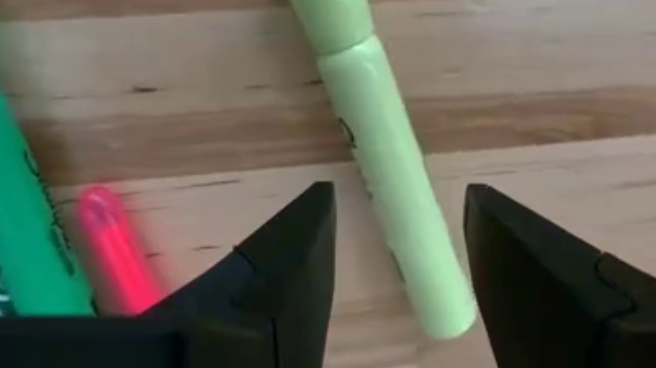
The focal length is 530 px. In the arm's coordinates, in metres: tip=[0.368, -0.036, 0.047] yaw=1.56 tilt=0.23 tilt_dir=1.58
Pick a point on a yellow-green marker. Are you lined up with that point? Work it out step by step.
Yellow-green marker: at (381, 174)
Going straight down, the gripper lands at: (376, 159)
Offset right in the image ≈ 0.001 m
Offset up in the image ≈ -0.005 m
Image right, in the arm's axes = (cos(yaw), sin(yaw)) = (cos(1.56), sin(1.56)) = (0.011, 1.000)
Image up, in the arm's axes = (-sin(yaw), cos(yaw)) = (-1.000, 0.011)
Move = offset right × image right + offset up × image up = 0.001 × (0.011, 1.000) + (-0.005) × (-1.000, 0.011) = (0.005, 0.001) m
Target = tip + move = (0.368, -0.036) + (0.005, 0.001) = (0.373, -0.035) m
Length of the move = √(0.005² + 0.001²) = 0.005 m
Lined up (within 0.02 m)? 0.005 < 0.02, so yes
